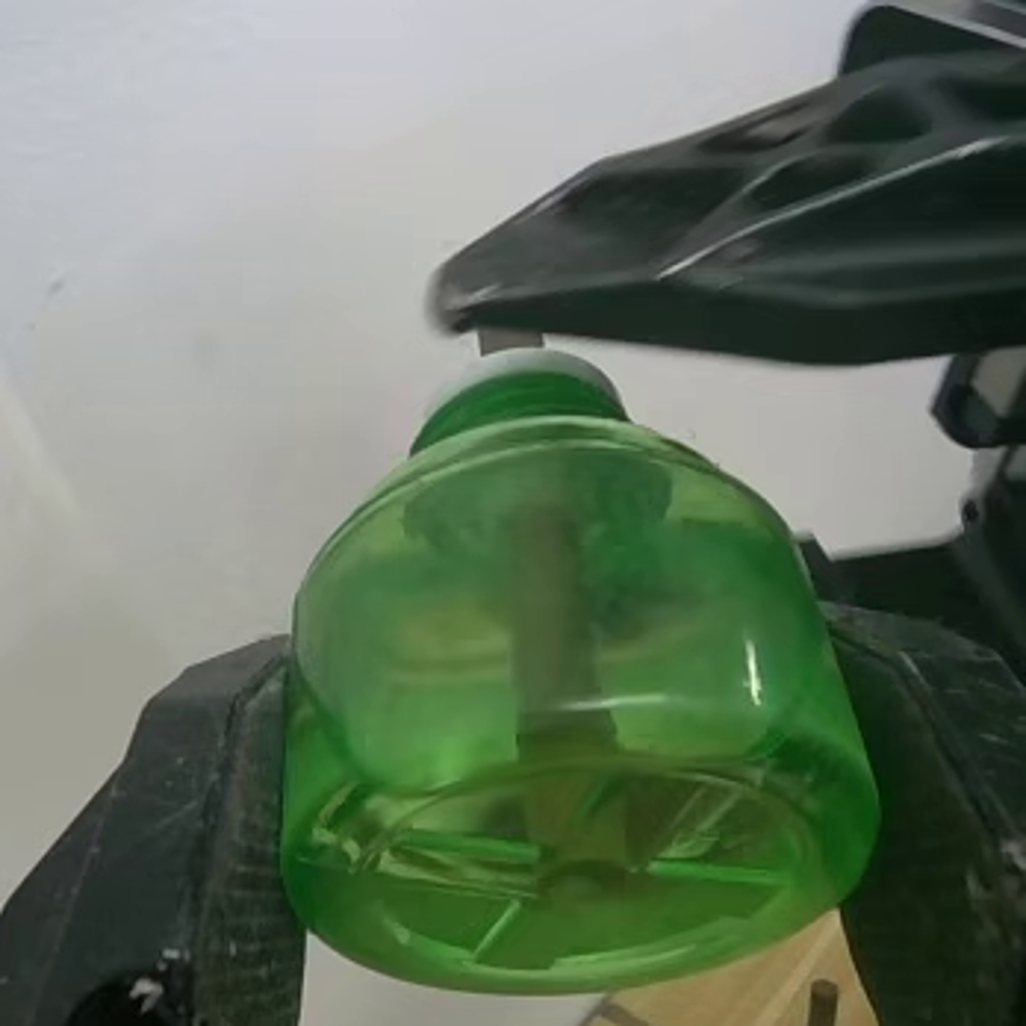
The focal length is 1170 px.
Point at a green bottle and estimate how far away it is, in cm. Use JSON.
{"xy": [561, 773], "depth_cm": 7.4}
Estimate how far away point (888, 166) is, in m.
0.090
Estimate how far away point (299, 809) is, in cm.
7.9
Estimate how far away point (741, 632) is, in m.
0.078
